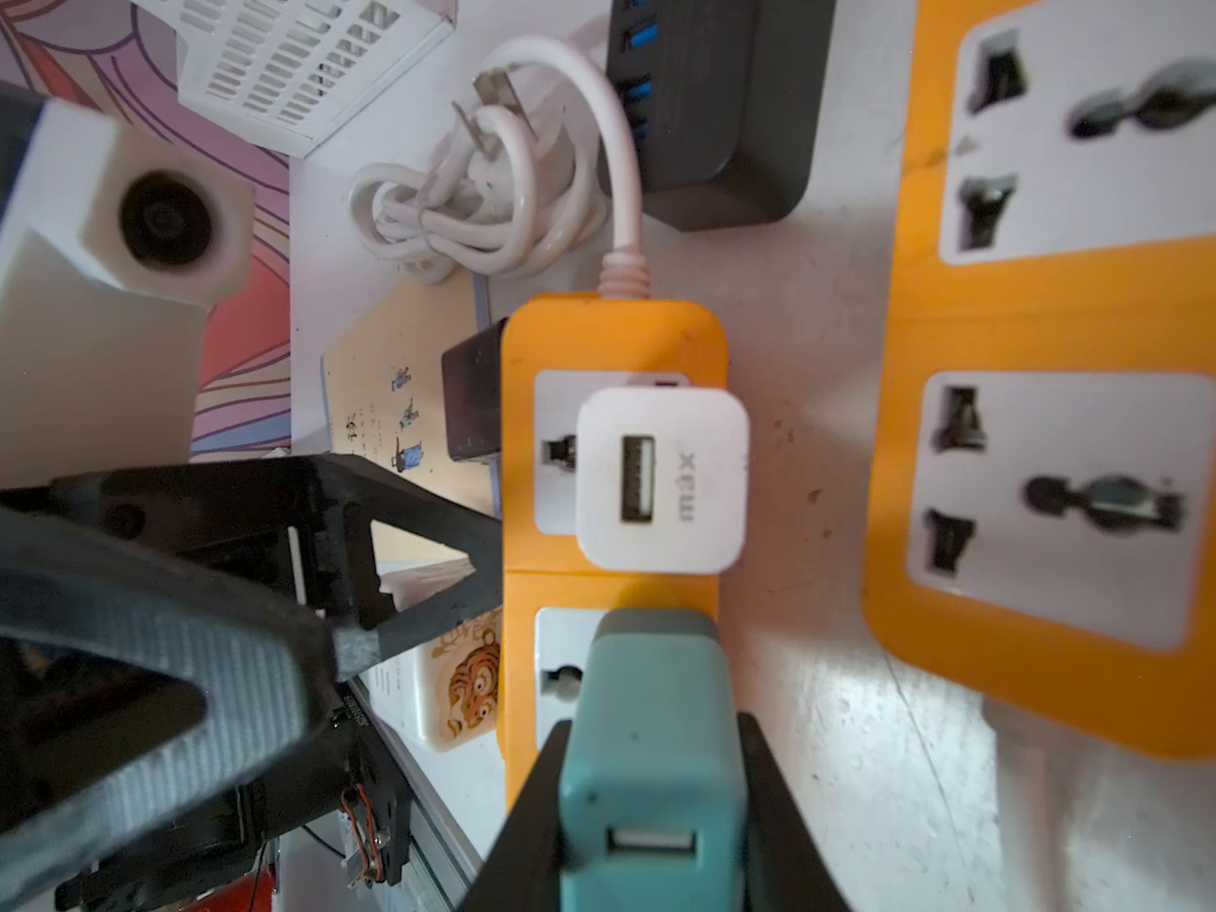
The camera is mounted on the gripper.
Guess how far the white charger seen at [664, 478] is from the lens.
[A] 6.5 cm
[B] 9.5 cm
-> B
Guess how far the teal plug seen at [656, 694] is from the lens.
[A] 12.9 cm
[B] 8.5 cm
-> B
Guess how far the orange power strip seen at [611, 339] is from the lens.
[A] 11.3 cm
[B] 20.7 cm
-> A
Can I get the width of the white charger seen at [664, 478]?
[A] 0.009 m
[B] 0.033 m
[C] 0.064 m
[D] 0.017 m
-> B
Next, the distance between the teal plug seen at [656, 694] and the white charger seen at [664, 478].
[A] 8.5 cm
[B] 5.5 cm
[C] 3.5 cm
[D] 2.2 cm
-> C
